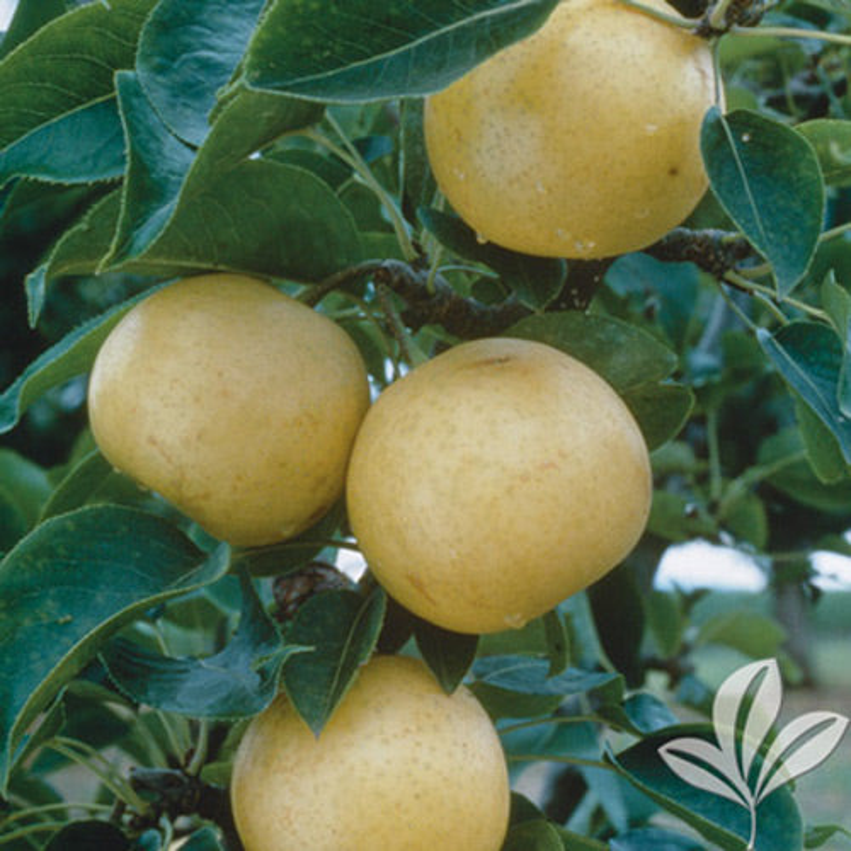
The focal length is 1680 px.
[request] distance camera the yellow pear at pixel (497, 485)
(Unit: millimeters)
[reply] 410 millimeters.
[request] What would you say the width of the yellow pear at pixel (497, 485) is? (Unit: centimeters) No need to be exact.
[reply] 7 centimeters.
